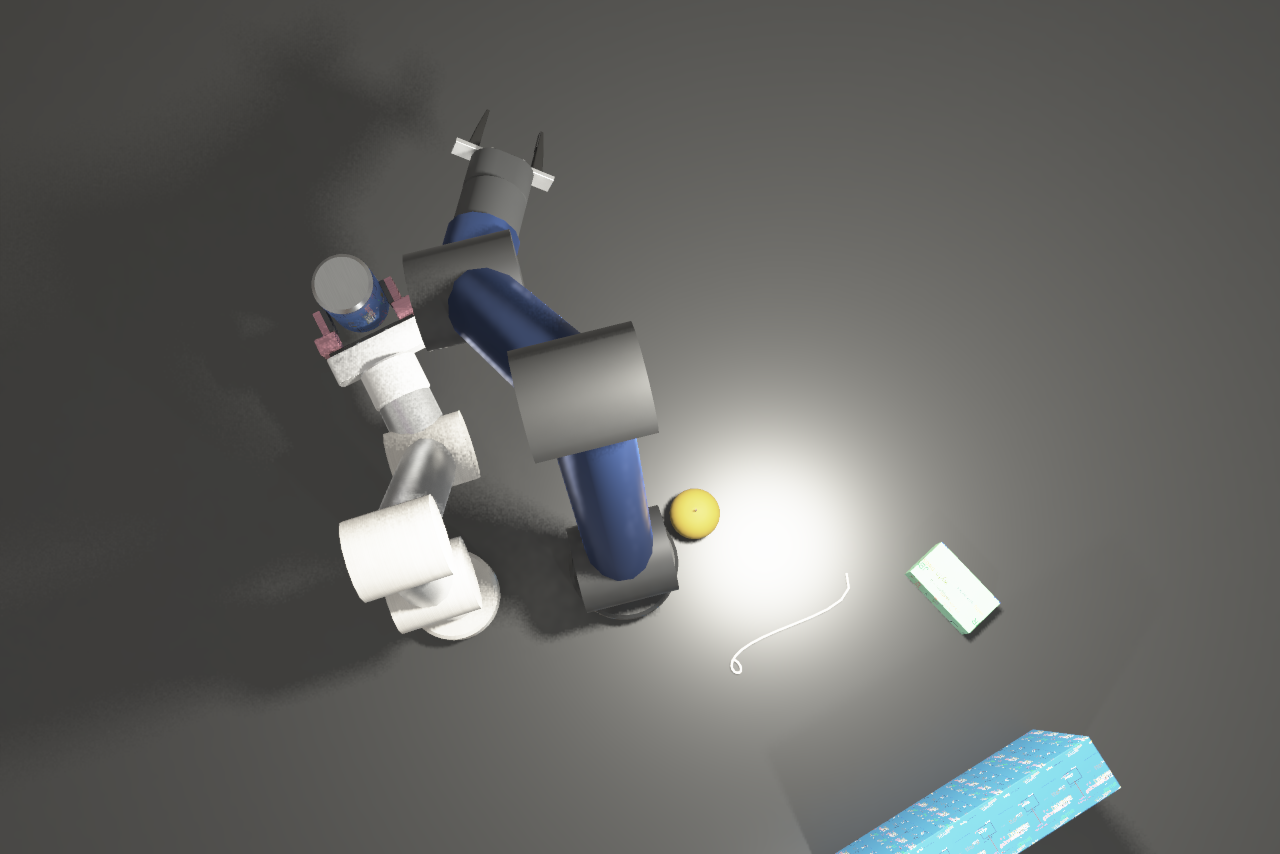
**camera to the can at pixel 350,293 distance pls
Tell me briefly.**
Looks like 1.4 metres.

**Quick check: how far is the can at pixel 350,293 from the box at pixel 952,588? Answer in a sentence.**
That's roughly 0.8 metres.

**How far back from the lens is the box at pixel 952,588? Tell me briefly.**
Maybe 1.5 metres.

